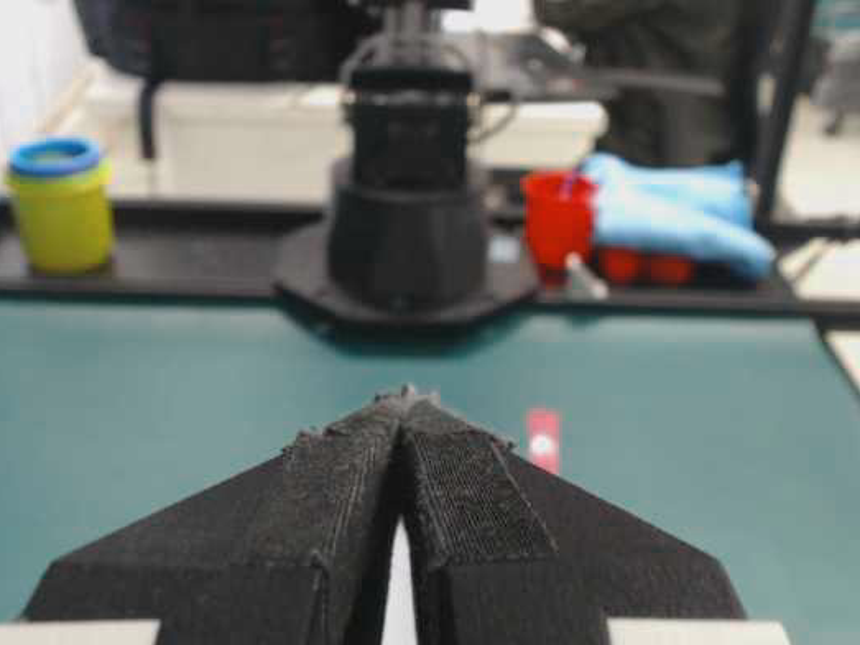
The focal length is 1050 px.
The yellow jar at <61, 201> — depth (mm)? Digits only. 817
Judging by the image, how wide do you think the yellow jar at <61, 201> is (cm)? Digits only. 7.5
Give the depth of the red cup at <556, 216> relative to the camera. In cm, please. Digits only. 84.5
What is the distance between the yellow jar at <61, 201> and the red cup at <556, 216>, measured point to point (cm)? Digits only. 39.2
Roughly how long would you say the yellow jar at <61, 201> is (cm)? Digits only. 11.4
